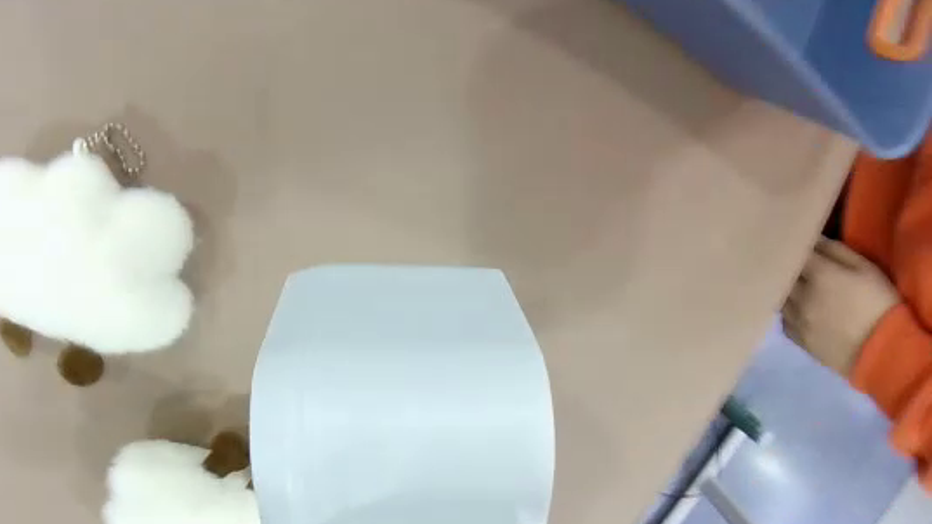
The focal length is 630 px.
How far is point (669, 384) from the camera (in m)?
0.335
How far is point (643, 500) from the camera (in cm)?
37.8
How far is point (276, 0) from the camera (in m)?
0.210
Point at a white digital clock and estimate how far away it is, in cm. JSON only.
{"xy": [401, 425], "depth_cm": 8.5}
